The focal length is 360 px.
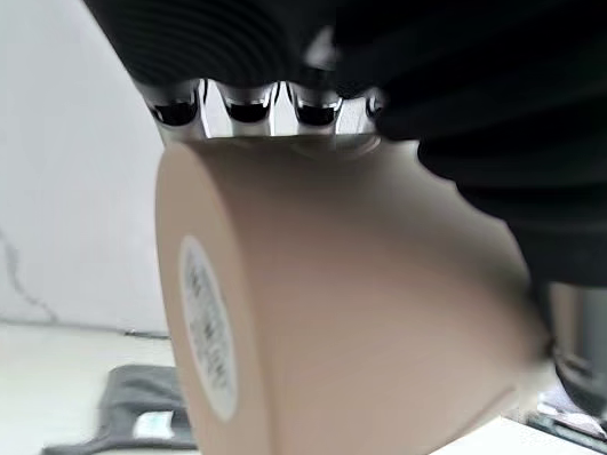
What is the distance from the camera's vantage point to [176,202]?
0.096 metres

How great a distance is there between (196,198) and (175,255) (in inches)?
1.10

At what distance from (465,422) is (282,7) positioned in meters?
0.093

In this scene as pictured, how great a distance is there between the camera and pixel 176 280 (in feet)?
0.352

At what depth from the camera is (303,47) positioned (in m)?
0.068

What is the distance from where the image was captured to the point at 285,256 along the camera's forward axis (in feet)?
0.244

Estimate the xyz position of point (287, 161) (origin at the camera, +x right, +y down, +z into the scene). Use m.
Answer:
(-0.004, -0.015, 0.087)

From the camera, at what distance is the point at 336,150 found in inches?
3.69

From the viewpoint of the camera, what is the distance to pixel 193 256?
92 mm

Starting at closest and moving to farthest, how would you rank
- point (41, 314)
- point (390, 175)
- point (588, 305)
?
point (588, 305) → point (390, 175) → point (41, 314)

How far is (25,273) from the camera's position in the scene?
0.646m

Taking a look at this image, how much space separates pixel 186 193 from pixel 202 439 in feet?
0.244

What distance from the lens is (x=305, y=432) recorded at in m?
0.068

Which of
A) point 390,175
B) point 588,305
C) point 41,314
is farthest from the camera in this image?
point 41,314

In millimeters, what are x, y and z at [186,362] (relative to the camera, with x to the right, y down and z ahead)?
(-36, 42, 108)

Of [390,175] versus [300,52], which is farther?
[390,175]

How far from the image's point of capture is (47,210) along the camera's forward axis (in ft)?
2.216

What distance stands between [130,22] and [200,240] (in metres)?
0.044

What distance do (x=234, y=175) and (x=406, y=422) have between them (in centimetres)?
6.6

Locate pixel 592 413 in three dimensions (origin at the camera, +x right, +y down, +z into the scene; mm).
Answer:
(74, 47, 85)

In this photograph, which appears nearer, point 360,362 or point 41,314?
point 360,362
